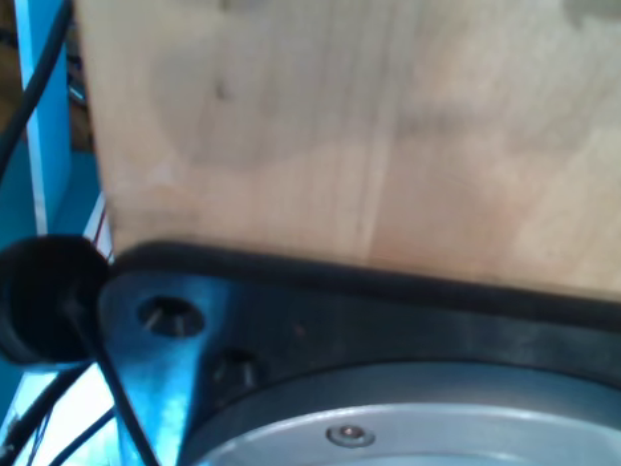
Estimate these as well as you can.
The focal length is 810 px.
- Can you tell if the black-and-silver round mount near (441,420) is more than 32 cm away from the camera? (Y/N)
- N
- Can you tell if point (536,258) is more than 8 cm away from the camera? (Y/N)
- Y
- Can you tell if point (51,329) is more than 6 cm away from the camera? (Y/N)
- Y
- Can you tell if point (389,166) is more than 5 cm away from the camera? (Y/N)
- Y
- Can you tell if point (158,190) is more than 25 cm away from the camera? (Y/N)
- N
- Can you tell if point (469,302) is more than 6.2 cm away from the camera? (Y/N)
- Y
